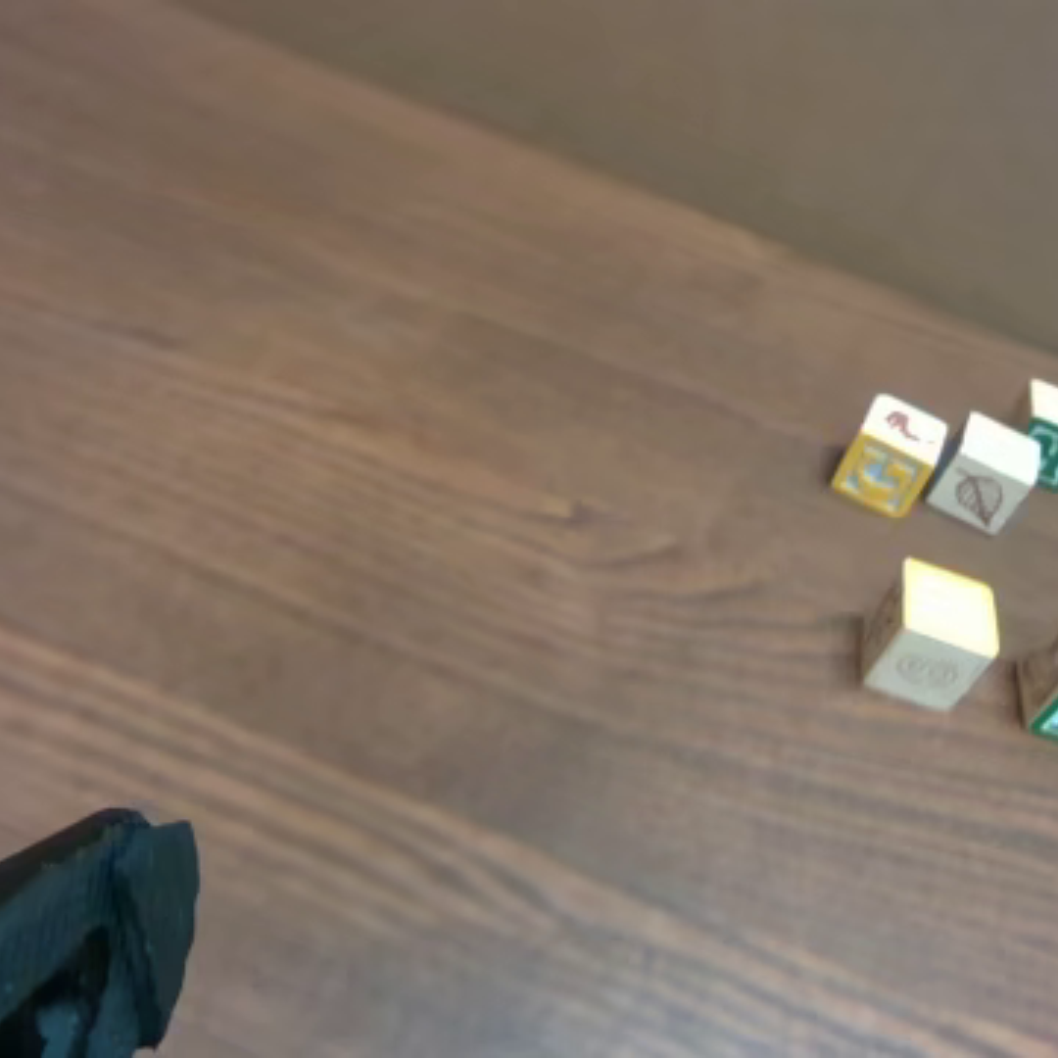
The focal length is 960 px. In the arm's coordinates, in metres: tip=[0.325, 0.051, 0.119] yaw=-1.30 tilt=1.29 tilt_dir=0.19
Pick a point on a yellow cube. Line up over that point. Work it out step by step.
Yellow cube: at (894, 456)
Going straight down, the gripper lands: below the picture
Gap right in the picture ≈ 0.128 m
Gap up in the picture ≈ 0.233 m
Picture right, in the arm's axes = (cos(yaw), sin(yaw)) = (cos(-1.30), sin(-1.30)) = (0.267, -0.964)
Picture up, in the arm's axes = (-sin(yaw), cos(yaw)) = (0.964, 0.267)
Move = gap right × picture right + gap up × picture up = 0.128 × (0.267, -0.964) + 0.233 × (0.964, 0.267) = (0.259, -0.061) m
New position = tip + move = (0.325, 0.051) + (0.259, -0.061) = (0.584, -0.010) m
Length of the move = √(0.259² + (-0.061)²) = 0.266 m
Lined up before moving (within 0.02 m)? 0.266 ≥ 0.02, so no
